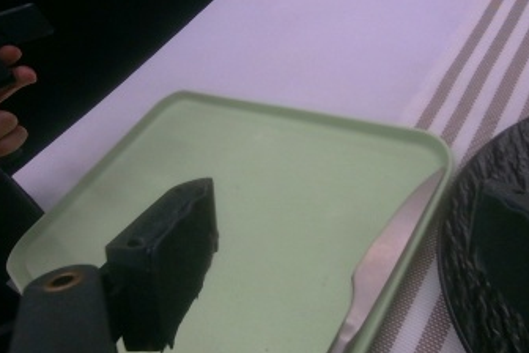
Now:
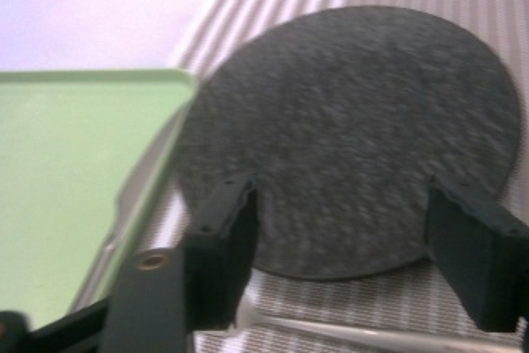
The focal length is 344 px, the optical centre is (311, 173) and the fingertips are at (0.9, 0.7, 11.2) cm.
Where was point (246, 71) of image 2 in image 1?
[524, 155]
